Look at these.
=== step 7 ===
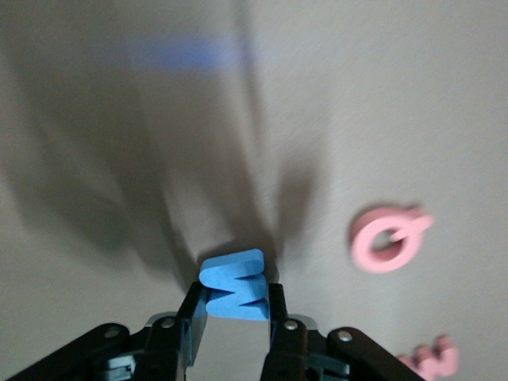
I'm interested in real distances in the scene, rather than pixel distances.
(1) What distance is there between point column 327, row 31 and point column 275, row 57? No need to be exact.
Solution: 2 cm
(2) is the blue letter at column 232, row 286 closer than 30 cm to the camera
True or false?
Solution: true
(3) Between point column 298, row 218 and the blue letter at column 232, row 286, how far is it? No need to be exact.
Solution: 4 cm
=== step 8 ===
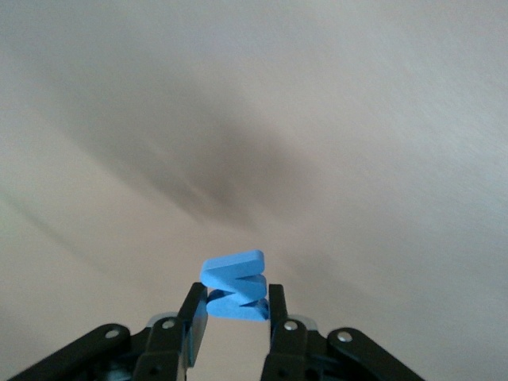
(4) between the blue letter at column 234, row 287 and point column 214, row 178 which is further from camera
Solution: point column 214, row 178
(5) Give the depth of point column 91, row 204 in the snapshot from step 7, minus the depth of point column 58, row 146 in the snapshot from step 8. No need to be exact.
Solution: -10 cm
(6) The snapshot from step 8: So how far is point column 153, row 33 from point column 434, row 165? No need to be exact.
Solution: 19 cm
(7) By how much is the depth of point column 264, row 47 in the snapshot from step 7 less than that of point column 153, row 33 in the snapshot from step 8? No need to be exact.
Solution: 8 cm
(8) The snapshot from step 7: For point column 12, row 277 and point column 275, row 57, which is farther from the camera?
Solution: point column 12, row 277
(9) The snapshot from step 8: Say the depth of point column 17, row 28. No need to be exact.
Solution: 21 cm
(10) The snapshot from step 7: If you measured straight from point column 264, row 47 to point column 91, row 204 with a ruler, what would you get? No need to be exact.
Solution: 10 cm
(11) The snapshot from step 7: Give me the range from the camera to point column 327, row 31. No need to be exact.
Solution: 11 cm
